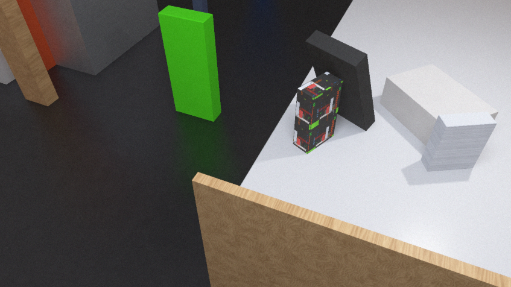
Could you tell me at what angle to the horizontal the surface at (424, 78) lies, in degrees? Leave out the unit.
0
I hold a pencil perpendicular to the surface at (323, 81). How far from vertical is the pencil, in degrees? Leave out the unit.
0
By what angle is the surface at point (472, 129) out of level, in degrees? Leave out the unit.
90
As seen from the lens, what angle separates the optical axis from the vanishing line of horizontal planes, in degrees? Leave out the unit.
44
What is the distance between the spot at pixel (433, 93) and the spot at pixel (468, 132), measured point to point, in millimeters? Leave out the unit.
173
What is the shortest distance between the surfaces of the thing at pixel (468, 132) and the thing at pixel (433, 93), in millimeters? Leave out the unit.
7
